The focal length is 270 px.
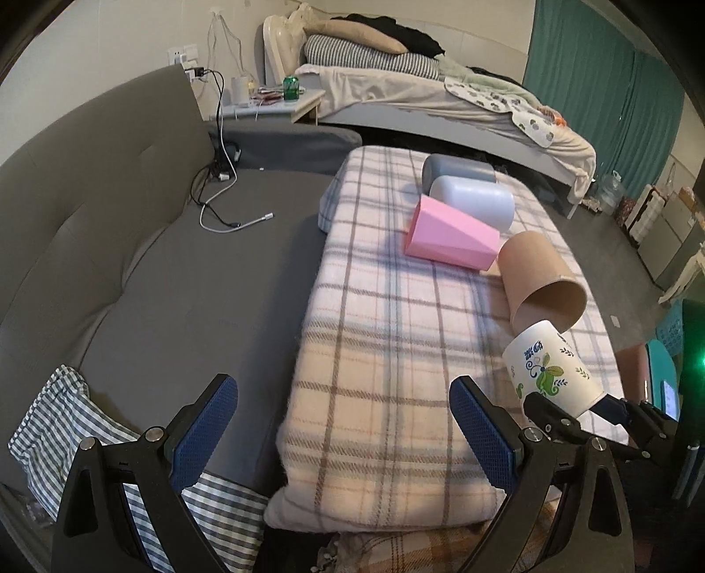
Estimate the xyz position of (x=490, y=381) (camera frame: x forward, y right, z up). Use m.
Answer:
(0.208, 0.131, -0.070)

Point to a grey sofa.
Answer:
[110, 229]

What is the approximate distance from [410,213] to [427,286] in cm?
13.1

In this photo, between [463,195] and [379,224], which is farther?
[379,224]

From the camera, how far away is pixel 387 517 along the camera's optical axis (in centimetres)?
14.3

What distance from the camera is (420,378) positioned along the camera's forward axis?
0.687 ft

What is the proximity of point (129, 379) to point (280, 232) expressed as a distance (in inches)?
18.15

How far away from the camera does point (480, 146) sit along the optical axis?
122.7 centimetres

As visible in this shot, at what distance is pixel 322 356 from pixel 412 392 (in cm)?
7.8

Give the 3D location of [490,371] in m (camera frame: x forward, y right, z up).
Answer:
(0.213, 0.133, -0.063)

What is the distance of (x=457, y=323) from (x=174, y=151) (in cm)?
82.2

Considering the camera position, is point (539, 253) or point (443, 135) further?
point (443, 135)

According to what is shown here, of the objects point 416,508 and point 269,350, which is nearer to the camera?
point 416,508

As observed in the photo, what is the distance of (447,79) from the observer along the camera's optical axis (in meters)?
1.159

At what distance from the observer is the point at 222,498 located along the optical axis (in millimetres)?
281

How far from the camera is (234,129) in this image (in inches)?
28.62

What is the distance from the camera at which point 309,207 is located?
67.3 cm

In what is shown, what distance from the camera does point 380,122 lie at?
126.6 cm
